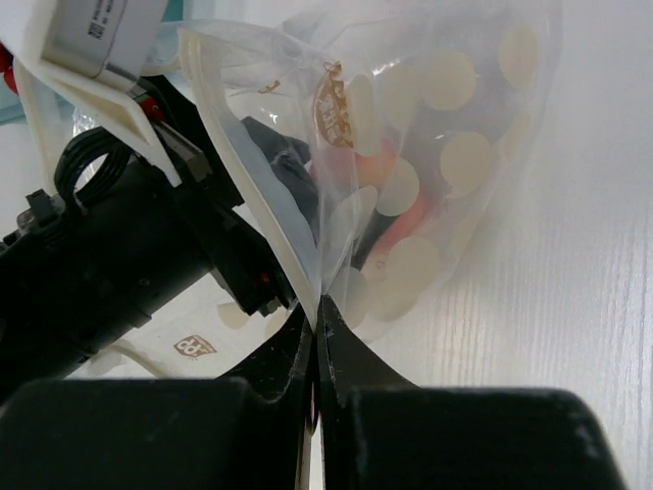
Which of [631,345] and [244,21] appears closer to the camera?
[631,345]

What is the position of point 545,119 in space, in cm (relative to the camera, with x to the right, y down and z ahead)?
(12.9, -7.6, 23.4)

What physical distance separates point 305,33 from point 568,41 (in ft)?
0.606

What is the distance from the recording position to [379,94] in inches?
11.10

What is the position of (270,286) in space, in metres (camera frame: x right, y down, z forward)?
(-0.025, 0.017, 0.181)

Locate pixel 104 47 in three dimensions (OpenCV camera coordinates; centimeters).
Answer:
(-6.2, -5.7, 11.1)

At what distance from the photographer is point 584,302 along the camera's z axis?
8.92 inches

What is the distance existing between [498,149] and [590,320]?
113 mm

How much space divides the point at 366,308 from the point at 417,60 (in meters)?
0.174

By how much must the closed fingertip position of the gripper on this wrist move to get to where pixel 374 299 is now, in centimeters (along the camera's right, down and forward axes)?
(3.8, 1.6, 13.4)

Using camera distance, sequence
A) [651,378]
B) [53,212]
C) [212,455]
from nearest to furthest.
[212,455]
[53,212]
[651,378]

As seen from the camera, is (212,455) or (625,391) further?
(625,391)

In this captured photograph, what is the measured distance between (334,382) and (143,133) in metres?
0.109

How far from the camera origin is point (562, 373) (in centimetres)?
23.3

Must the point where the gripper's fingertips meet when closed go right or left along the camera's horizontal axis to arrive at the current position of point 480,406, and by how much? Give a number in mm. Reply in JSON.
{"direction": "right", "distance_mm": 16}

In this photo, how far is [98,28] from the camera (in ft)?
0.351

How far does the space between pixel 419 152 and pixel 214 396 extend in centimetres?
26.0

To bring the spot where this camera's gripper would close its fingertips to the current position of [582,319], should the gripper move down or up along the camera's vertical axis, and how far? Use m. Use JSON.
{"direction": "down", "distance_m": 0.020}

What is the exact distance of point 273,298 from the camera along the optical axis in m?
0.181

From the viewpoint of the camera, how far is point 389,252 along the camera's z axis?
10.94 inches

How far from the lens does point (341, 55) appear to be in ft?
0.973

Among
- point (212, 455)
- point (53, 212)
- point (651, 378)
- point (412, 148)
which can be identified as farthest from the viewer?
point (412, 148)

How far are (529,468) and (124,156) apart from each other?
166mm

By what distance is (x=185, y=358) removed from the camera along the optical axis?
15.65 inches

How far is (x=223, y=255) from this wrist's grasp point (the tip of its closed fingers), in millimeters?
42

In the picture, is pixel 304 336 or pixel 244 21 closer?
pixel 304 336

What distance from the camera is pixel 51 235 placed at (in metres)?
0.143
